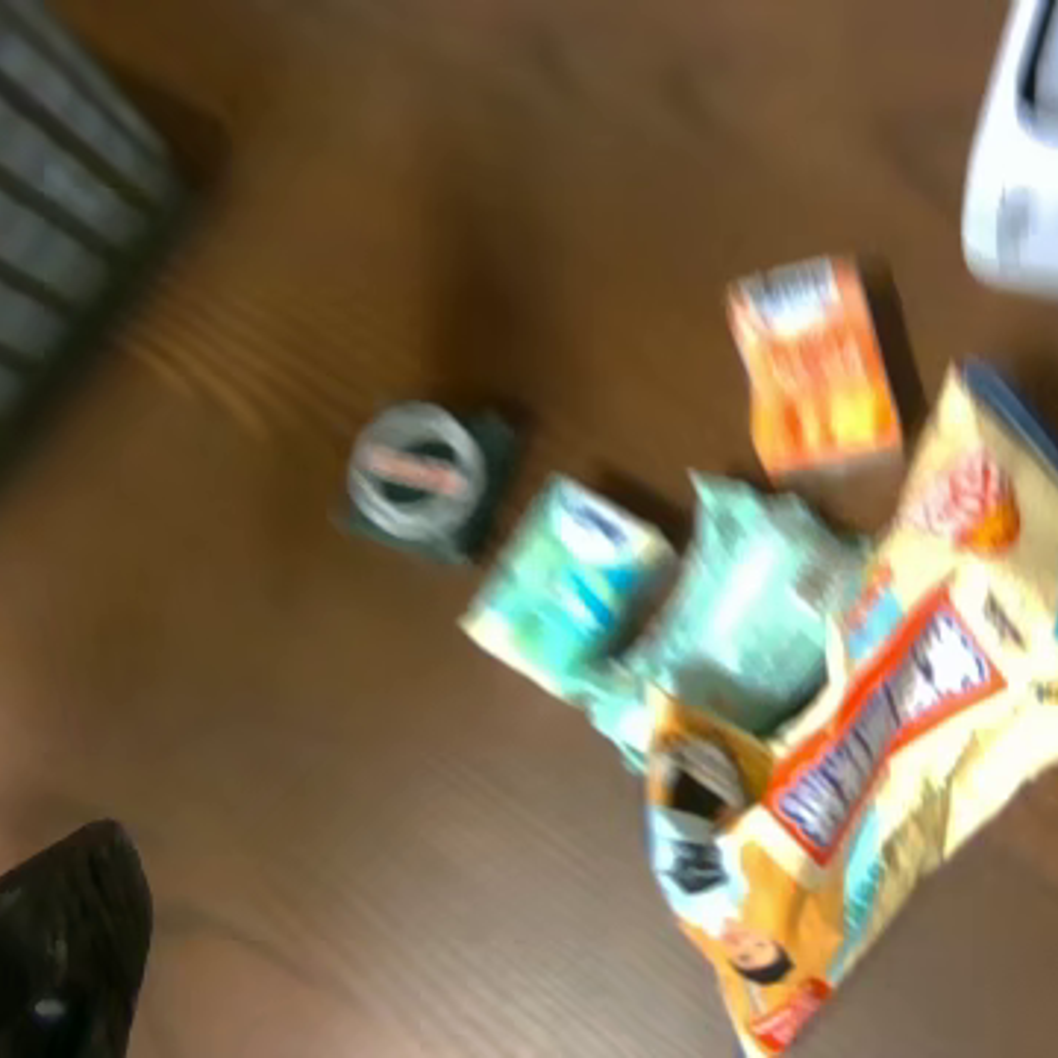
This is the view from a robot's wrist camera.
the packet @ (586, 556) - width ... 57 mm
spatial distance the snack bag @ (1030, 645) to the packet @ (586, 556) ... 158 mm
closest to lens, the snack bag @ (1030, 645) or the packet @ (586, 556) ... the snack bag
